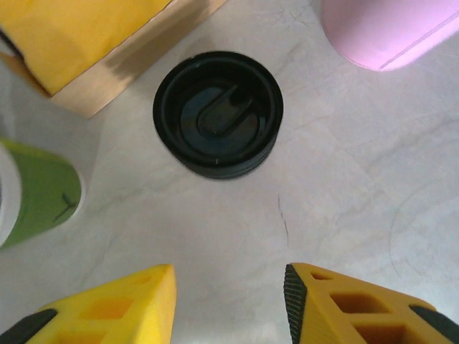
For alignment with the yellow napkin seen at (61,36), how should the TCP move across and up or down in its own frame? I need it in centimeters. Go 12.9 centimeters to the left and 7.2 centimeters up.
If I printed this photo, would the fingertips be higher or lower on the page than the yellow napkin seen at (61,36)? The fingertips are lower in the photo.
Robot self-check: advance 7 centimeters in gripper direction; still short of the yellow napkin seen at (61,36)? Yes
